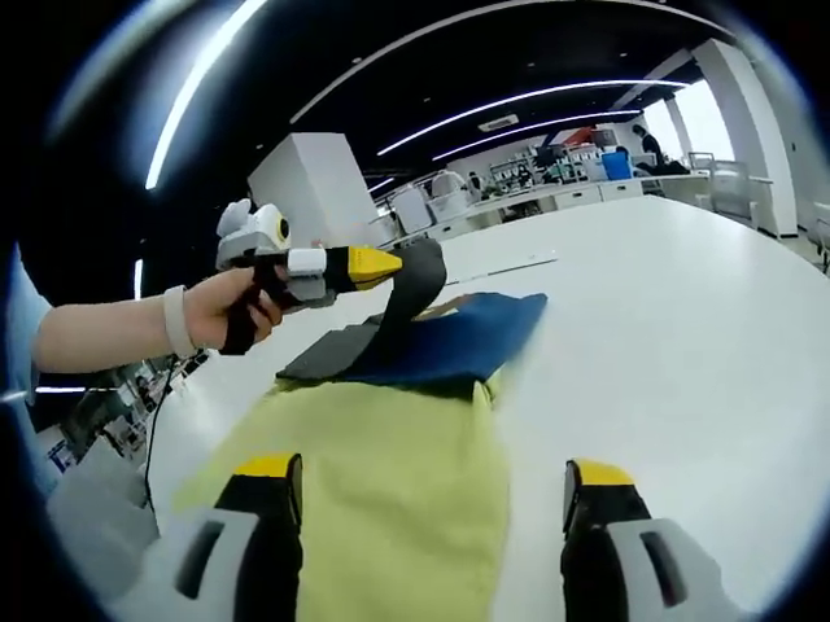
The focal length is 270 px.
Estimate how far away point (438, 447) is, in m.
0.153
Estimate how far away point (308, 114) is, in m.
2.085
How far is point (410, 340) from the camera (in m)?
0.301
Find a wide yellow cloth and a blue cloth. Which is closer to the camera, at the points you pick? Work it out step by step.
Wide yellow cloth: at (405, 469), depth ≈ 14.7 cm
Blue cloth: at (464, 344), depth ≈ 24.2 cm
Comparison: 14.7 < 24.2
Closer to the camera: wide yellow cloth
